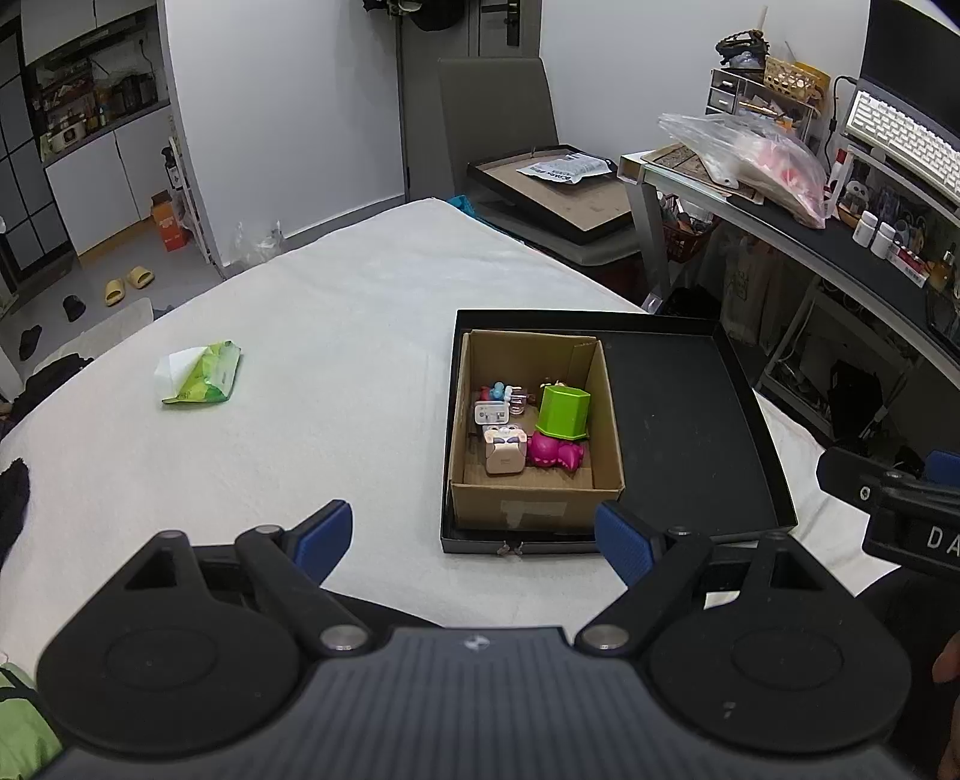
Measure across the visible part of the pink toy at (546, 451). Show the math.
True size ≈ 5.8 cm
Opposite edges: (527, 446), (581, 462)
Size in pixels = √((581 - 527)² + (462 - 446)²) = 56 px
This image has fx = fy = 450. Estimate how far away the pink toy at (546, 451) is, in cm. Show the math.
Depth = focal length · true size / size in pixels = 450 · 5.8 / 56 = 46.6 cm
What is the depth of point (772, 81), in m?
0.494
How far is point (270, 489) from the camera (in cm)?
44.5
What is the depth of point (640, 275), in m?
1.014
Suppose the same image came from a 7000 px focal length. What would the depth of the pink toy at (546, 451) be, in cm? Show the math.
Depth = focal length · true size / size in pixels = 7000 · 5.8 / 56 = 725.0 cm
